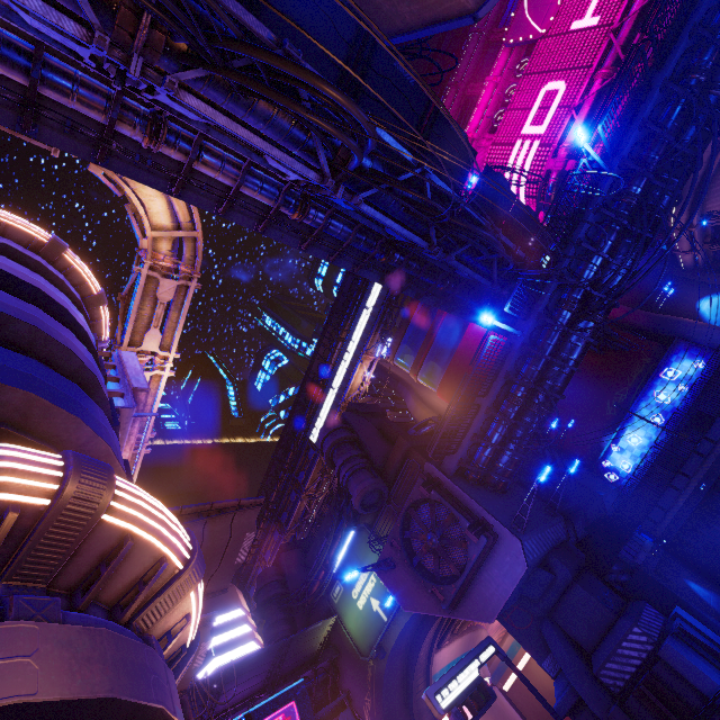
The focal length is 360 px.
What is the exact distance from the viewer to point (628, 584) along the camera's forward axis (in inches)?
715

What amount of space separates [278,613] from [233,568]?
24.3 metres

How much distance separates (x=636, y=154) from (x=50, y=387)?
22.0 metres

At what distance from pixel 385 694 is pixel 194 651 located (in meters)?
26.4

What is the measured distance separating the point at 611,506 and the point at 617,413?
8178mm

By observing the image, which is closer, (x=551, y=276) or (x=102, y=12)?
(x=102, y=12)

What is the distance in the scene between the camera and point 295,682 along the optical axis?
24.7m

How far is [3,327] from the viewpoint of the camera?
757 centimetres

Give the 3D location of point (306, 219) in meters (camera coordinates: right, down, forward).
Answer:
(-2.05, -5.38, 13.83)

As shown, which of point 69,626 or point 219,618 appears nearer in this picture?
point 69,626

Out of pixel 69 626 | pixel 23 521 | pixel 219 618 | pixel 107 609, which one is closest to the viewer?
pixel 69 626

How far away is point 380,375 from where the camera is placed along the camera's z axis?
64312 millimetres

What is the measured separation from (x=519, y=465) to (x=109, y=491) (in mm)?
18794

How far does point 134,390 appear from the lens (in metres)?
13.0

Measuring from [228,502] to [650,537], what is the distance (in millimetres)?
29693

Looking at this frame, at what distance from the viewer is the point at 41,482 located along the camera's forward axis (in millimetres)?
3818

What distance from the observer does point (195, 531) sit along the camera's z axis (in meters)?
10.5

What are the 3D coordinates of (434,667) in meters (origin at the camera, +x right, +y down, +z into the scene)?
(6.01, 24.72, 28.92)

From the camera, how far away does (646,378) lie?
29375 mm

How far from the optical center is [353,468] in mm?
25875

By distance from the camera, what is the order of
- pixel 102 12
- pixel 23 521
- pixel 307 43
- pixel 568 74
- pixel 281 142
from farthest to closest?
pixel 568 74 → pixel 307 43 → pixel 281 142 → pixel 102 12 → pixel 23 521

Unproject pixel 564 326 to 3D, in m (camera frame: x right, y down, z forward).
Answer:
(9.13, -1.48, 16.09)

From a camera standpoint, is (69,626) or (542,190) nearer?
(69,626)
